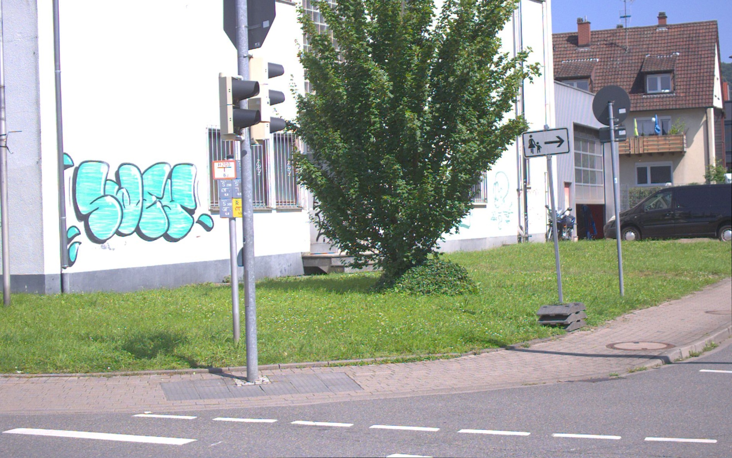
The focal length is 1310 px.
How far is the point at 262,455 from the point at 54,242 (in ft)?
40.4

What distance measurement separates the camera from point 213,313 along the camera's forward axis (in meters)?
16.8

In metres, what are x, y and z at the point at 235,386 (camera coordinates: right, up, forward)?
(-1.23, -1.54, 12.53)

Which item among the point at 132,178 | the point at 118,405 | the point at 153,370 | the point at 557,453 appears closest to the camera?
the point at 557,453

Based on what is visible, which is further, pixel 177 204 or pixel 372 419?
pixel 177 204

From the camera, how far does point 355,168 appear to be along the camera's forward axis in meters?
19.0

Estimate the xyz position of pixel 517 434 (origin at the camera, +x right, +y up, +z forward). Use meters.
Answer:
(1.17, -1.59, 9.97)

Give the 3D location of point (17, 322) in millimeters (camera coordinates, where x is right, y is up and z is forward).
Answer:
(-4354, -1222, 16452)

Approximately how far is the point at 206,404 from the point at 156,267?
11.5m

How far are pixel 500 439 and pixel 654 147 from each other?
2849 inches

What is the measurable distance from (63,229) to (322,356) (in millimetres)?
8433

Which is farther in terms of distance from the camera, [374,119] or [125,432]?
[374,119]

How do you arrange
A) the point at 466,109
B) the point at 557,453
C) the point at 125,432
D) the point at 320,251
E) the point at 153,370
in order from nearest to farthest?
the point at 557,453
the point at 125,432
the point at 153,370
the point at 466,109
the point at 320,251

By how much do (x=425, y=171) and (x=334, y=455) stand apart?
10974mm

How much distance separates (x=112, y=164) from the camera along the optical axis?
22.0 meters

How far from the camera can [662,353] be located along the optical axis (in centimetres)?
1402

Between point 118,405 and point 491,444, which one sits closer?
point 491,444

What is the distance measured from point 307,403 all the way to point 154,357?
250 centimetres

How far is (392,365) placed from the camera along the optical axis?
43.8 feet

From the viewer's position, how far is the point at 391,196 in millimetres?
19364

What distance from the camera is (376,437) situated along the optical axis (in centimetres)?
988

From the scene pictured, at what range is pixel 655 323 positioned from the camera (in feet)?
55.2

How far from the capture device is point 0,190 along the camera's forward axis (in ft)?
69.7
